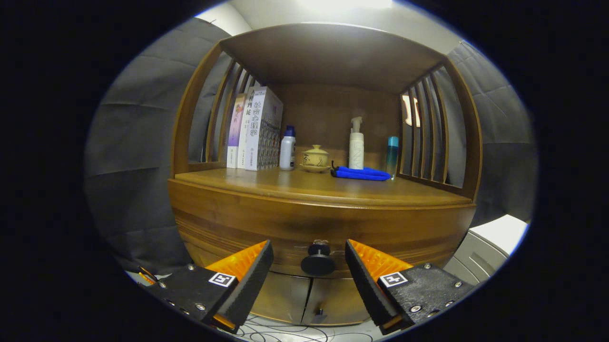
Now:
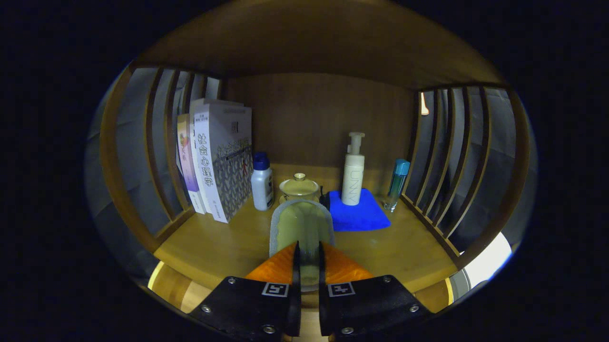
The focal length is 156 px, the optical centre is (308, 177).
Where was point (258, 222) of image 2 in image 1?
[280, 176]
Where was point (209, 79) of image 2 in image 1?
[256, 81]
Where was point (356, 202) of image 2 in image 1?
[360, 168]
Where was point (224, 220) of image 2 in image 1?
[255, 168]
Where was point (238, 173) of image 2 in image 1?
[270, 140]
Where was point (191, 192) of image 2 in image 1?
[231, 147]
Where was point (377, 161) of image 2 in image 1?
[375, 145]
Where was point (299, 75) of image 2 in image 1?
[317, 86]
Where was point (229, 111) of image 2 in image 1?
[273, 98]
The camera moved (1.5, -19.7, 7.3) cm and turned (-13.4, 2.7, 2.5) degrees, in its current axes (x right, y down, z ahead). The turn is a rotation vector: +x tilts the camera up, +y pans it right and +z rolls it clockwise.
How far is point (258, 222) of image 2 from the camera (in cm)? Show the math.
Match in image 1: (280, 176)
Lens distortion: too large to triangulate
Estimated depth: about 28.2 cm
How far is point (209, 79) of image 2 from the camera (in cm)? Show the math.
Match in image 1: (256, 81)
Lens distortion: too large to triangulate
Estimated depth: about 24.3 cm
